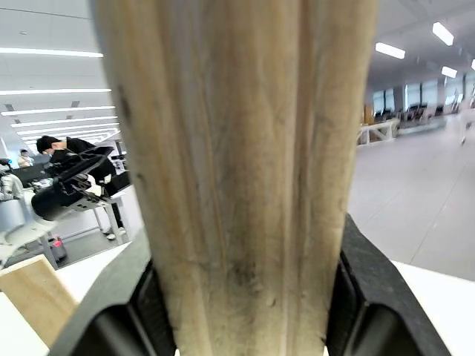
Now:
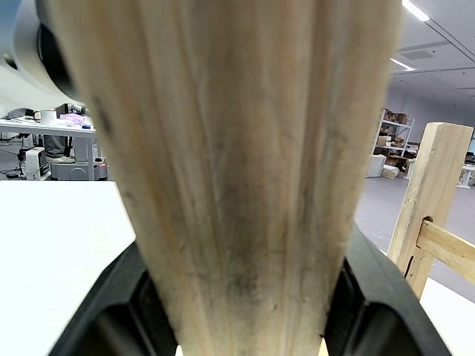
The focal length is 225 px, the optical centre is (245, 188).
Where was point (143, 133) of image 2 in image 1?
moved
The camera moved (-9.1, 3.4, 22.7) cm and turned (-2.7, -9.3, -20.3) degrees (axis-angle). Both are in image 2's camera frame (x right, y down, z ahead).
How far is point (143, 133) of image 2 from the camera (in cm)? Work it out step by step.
In image 1: it moved, so can't triangulate
Depth by eye: about 5.0 cm
